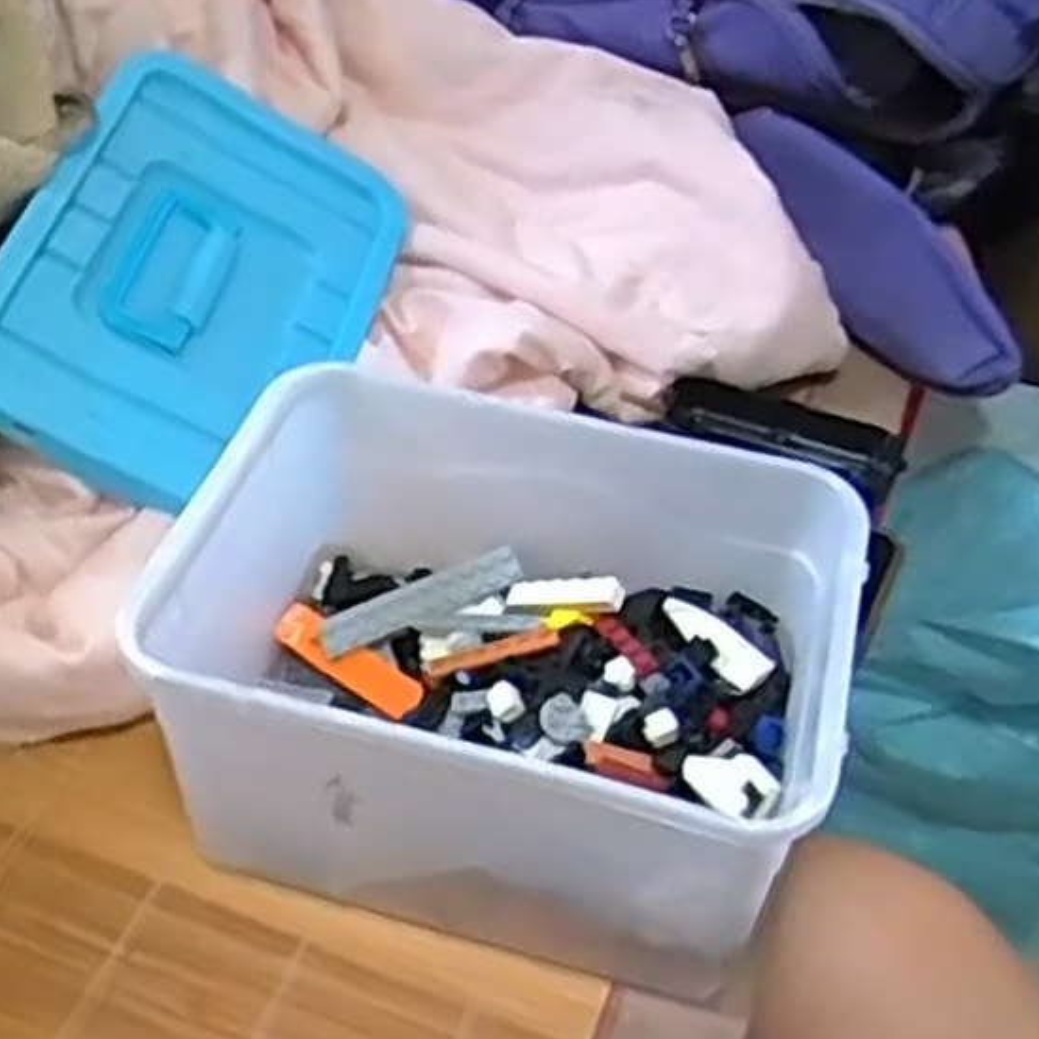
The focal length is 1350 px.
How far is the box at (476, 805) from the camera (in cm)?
47.0
